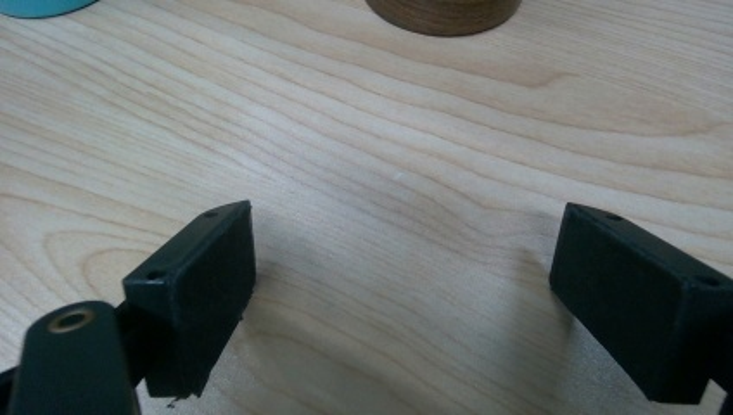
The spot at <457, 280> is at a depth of 10.2 cm.
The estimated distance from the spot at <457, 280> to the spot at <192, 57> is 12.6 cm.
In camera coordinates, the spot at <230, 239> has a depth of 7.6 cm.
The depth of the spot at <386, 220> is 11.0 cm.
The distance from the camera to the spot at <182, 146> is 12.3 cm.
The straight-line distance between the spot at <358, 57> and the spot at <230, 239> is 9.4 cm.
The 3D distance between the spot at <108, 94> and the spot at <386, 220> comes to 11.1 cm.
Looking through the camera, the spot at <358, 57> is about 14.1 cm away.
